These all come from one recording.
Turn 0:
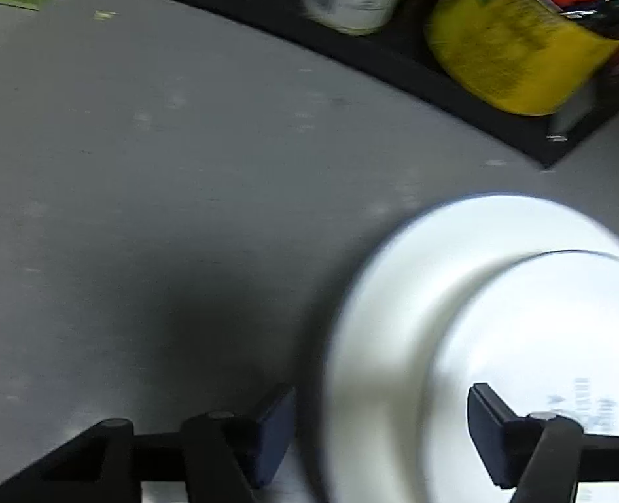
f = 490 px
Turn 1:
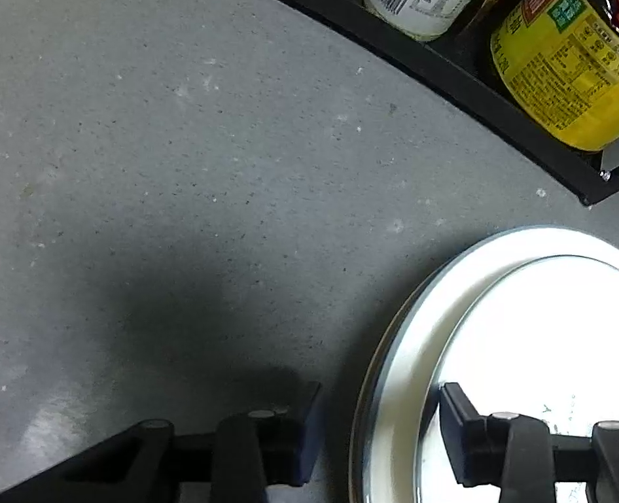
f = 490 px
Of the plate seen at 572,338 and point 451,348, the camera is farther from the plate seen at 572,338.
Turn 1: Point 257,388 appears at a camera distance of 7.1 in.
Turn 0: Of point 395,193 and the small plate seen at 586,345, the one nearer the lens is the small plate seen at 586,345.
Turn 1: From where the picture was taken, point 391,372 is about 5.8 in away.
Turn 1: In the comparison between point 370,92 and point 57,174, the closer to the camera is point 57,174.
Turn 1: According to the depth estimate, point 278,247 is 7.9 in from the camera.
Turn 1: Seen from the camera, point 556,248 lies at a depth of 7.2 in.
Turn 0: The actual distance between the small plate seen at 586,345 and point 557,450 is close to 5.1 in.
